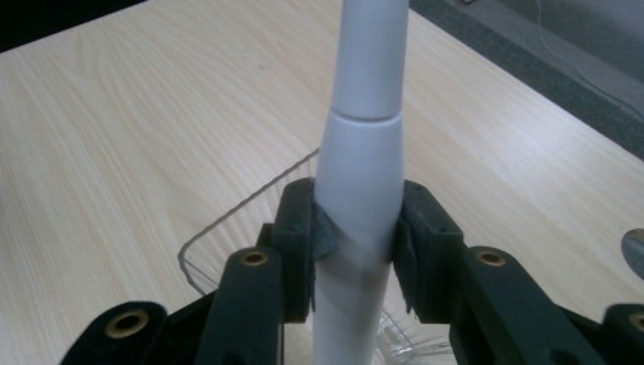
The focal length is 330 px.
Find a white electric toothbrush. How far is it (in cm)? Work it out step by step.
Position in the image: (360, 175)
Edges: (316, 181), (403, 183)
Size in the image = sqrt((403 - 316)^2 + (183 - 181)^2) = 87 px
True size: about 2.3 cm
Distance = focal length * true size / size in the image = 330 * 2.3 / 87 = 8.7 cm
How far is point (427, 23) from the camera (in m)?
0.392
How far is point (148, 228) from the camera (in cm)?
25.4
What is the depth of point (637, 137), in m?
1.095
